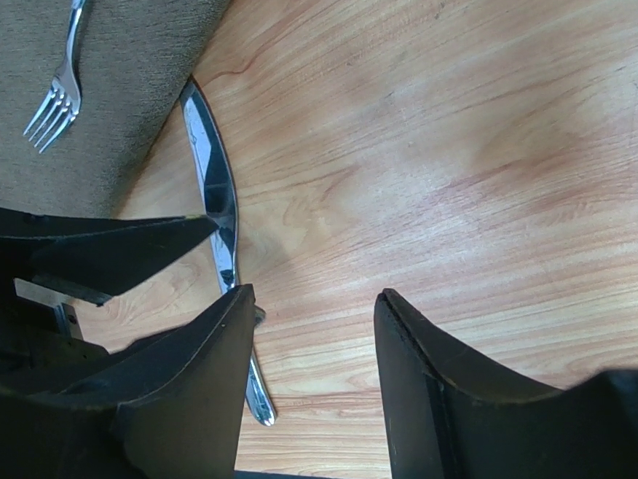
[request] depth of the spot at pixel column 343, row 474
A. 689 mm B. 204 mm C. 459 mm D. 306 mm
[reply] D
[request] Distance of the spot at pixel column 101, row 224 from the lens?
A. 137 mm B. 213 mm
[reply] B
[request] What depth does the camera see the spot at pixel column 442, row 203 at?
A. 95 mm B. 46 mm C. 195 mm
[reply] C
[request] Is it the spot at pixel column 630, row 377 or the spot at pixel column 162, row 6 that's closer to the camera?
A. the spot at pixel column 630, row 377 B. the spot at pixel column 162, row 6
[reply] A
